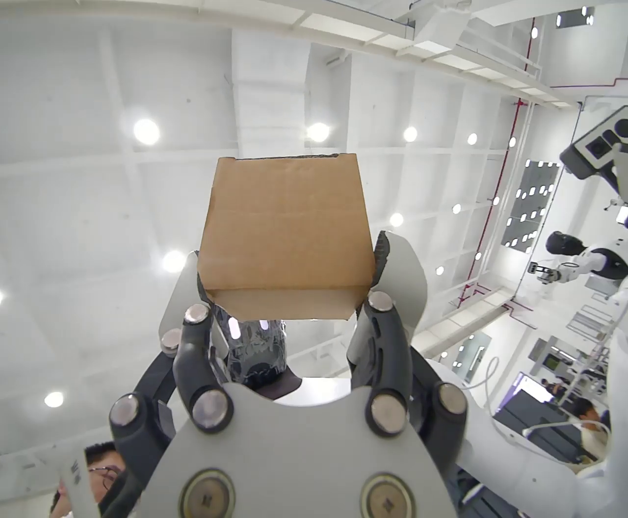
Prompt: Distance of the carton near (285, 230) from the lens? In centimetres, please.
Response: 10.9 cm

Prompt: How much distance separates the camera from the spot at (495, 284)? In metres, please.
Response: 5.668 m

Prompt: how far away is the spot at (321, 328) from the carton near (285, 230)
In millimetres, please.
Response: 4373 mm

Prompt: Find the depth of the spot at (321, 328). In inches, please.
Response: 166.7 in

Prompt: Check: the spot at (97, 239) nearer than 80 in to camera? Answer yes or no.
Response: no

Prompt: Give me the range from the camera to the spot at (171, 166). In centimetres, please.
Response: 352.8 cm

